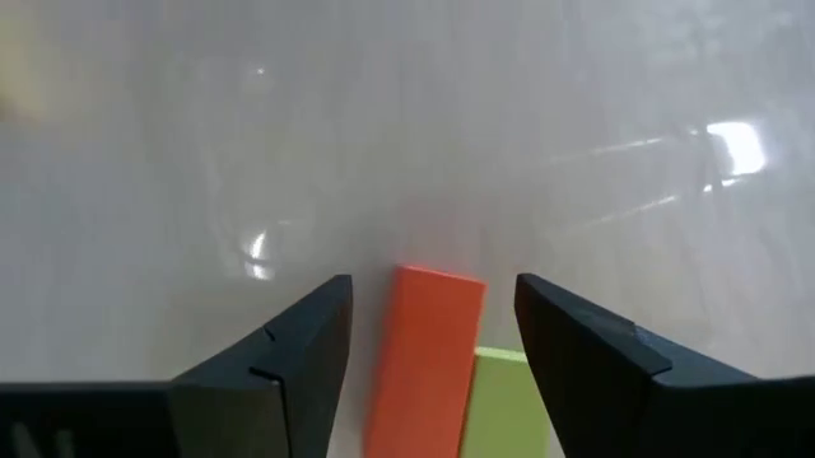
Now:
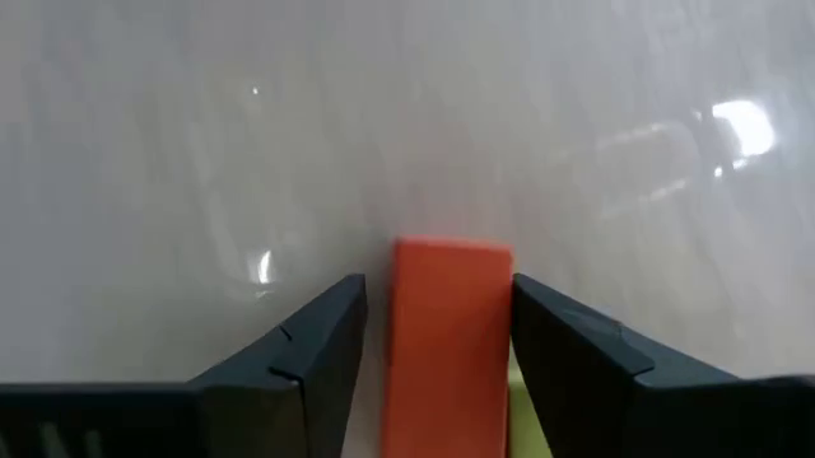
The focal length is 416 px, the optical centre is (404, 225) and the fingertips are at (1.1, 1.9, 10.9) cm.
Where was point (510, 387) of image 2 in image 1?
[473, 390]
